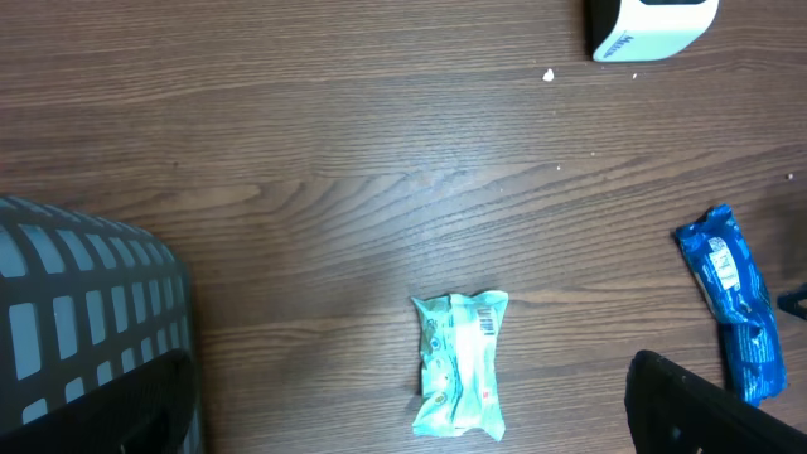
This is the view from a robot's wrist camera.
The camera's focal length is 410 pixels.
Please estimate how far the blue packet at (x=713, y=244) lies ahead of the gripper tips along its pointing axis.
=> 270 millimeters
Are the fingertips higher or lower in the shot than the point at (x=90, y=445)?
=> Higher
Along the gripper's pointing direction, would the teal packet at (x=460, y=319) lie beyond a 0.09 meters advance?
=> Yes
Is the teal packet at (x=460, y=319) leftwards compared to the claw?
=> No
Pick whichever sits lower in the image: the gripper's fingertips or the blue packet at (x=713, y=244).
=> The gripper's fingertips
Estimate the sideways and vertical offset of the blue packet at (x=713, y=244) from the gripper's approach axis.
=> 293 millimeters right and 111 millimeters down
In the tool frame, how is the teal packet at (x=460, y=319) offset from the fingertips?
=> 48 millimeters right, 154 millimeters down and 212 millimeters forward
